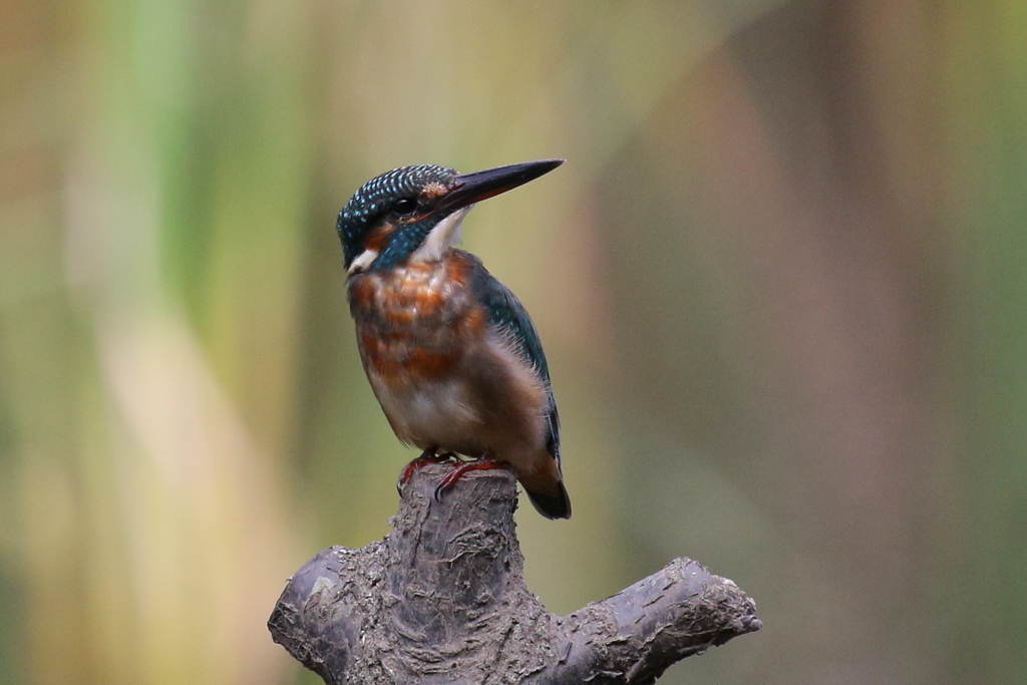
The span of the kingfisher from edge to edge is 4.8 centimetres.
